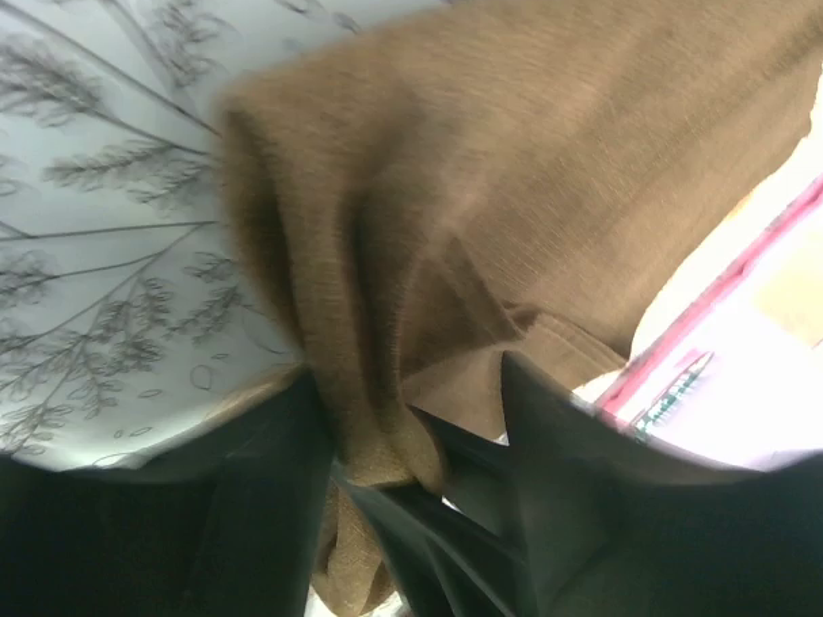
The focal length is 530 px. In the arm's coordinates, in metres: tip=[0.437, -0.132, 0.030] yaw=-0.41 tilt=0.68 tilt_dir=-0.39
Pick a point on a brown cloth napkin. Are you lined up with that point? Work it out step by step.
Brown cloth napkin: pixel (483, 176)
Spot straight below the gripper: (418, 360)
Error right in the picture ≈ 0.024 m
Error up in the picture ≈ 0.048 m
Picture right, in the arm's axes = (cos(yaw), sin(yaw)) = (cos(-0.41), sin(-0.41)) = (0.917, -0.399)
Picture up, in the arm's axes = (-sin(yaw), cos(yaw)) = (0.399, 0.917)
Move = error right · picture right + error up · picture up = 0.024 · (0.917, -0.399) + 0.048 · (0.399, 0.917) = (0.041, 0.034) m
New position = tip + move = (0.437, -0.132) + (0.041, 0.034) = (0.478, -0.098) m
Length of the move = √(0.041² + 0.034²) = 0.053 m
Lined up (within 0.02 m)? 0.053 ≥ 0.02, so no
